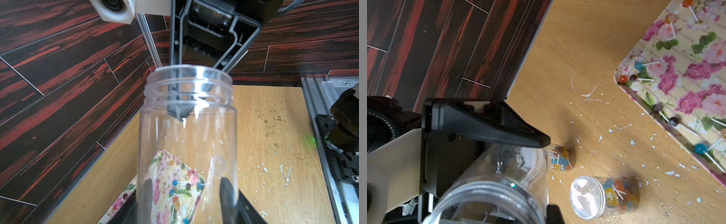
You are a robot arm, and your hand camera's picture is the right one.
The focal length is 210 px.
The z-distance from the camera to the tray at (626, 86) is 0.424 m.
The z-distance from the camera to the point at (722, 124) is 0.310 m.
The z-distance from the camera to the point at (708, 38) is 0.342 m.
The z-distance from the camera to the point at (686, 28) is 0.368 m.
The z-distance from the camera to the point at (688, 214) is 0.323 m.
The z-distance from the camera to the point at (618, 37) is 0.468 m.
